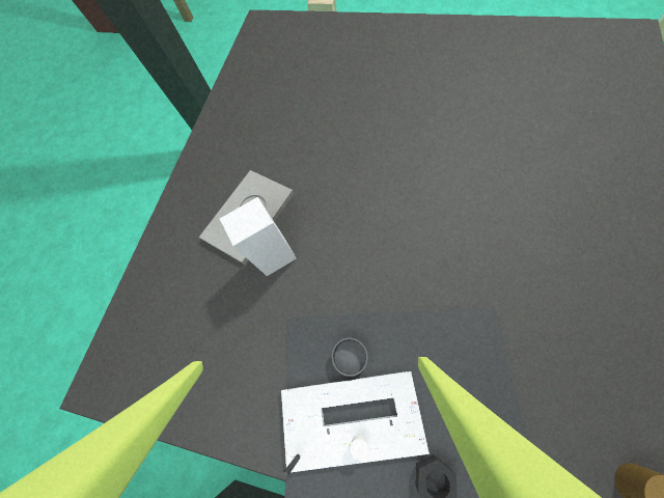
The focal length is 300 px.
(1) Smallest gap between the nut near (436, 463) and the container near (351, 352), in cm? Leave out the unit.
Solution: 11
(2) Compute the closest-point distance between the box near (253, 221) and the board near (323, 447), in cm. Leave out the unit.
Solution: 16
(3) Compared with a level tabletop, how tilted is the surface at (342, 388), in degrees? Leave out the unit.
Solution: 0
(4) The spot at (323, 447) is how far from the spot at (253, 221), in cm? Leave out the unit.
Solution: 27
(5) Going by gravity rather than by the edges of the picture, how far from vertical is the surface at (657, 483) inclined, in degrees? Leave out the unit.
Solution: 90
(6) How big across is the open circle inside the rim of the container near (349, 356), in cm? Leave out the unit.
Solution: 4
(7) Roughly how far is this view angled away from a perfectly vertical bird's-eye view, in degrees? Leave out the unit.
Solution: 22
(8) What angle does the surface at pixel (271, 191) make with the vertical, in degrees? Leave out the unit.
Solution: 90
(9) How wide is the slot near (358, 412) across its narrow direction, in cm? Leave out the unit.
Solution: 2
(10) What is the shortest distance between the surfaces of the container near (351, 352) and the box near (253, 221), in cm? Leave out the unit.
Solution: 14
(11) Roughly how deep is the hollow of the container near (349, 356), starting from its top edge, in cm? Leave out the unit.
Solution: 2
